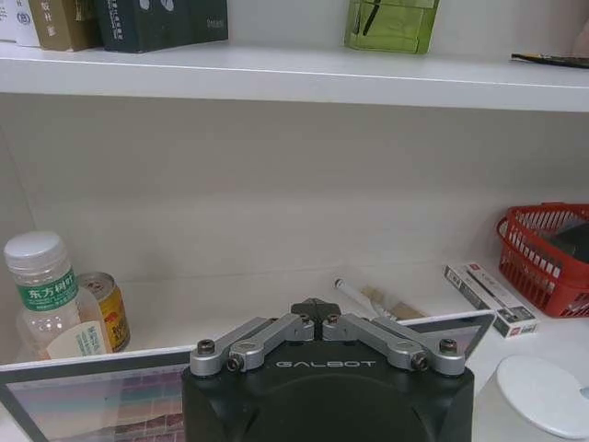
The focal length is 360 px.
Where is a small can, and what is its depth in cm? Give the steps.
Location: (101, 284)
Edges: (92, 272), (127, 341)
Size in pixels = √((127 - 92)² + (341 - 272)²) = 77 px
Actual size ≈ 9.6 cm
Depth = focal length · actual size / size in pixels = 360 · 9.6 / 77 = 44.9 cm
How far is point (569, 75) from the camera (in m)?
0.33
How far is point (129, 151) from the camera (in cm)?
45.8
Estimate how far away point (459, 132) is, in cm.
53.6
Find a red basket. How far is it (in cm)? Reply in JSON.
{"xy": [548, 276], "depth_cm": 52.9}
